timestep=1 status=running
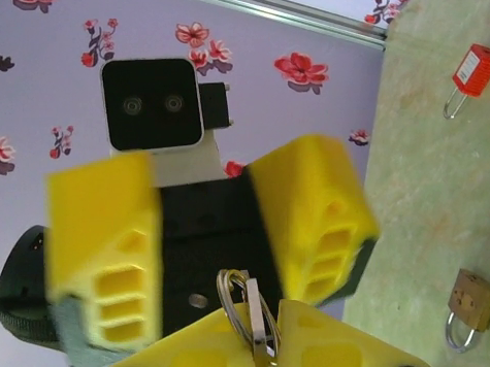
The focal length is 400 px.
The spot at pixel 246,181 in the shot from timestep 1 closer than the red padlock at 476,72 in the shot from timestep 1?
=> yes
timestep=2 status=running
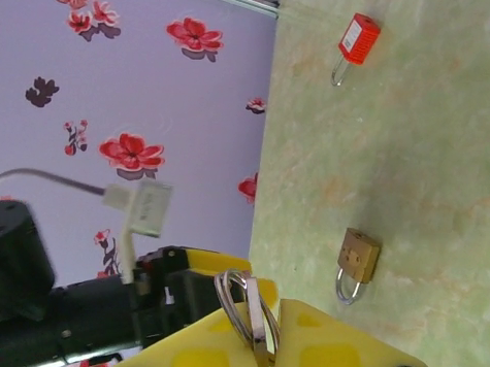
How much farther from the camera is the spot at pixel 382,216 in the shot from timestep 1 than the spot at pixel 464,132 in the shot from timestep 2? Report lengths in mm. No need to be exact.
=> 309 mm
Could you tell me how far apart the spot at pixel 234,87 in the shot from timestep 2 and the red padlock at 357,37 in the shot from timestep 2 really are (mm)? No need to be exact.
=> 425 mm
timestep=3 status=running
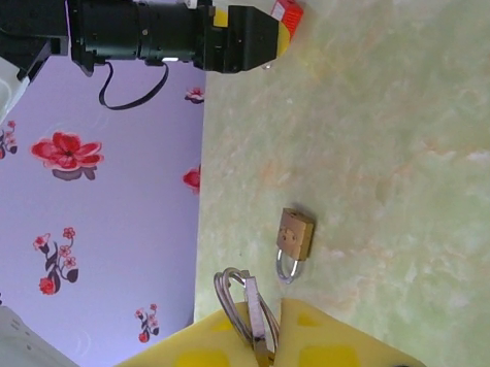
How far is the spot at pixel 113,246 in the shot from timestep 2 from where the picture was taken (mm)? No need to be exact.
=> 734 mm
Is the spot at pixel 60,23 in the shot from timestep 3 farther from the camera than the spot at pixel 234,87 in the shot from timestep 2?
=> no
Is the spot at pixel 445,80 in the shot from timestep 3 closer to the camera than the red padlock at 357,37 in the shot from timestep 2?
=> yes
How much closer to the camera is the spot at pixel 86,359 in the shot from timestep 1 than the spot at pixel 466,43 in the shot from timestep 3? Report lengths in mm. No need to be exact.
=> 116 mm
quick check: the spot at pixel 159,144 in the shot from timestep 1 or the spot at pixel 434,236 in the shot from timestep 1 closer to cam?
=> the spot at pixel 159,144 in the shot from timestep 1
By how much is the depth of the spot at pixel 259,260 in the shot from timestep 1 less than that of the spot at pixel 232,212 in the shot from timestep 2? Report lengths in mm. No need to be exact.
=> 653 mm
